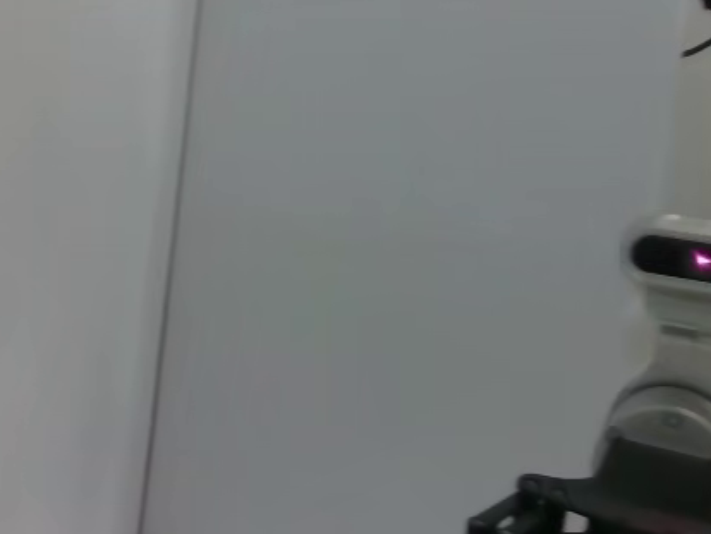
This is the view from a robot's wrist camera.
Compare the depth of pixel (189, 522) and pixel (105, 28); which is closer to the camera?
pixel (105, 28)
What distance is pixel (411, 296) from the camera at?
83.6 cm
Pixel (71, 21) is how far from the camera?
68.3 cm
